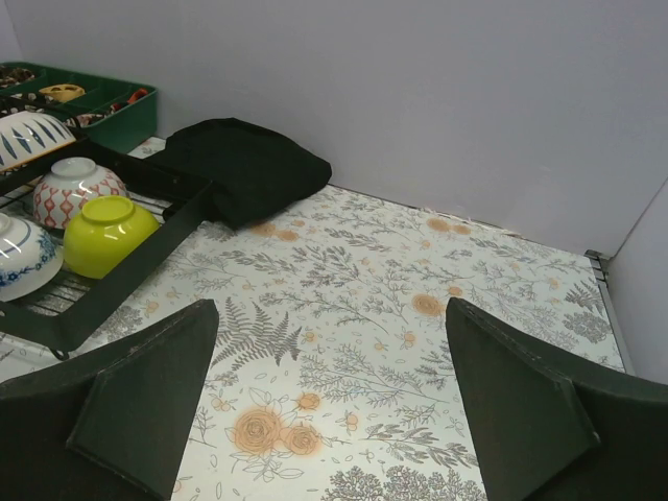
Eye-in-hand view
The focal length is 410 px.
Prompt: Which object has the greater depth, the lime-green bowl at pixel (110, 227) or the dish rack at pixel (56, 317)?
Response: The lime-green bowl

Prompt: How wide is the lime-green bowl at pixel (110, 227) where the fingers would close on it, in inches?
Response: 3.7 in

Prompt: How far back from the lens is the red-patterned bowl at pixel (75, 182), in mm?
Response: 498 mm

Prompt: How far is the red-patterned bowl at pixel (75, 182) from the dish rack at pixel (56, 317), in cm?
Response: 22.4 cm

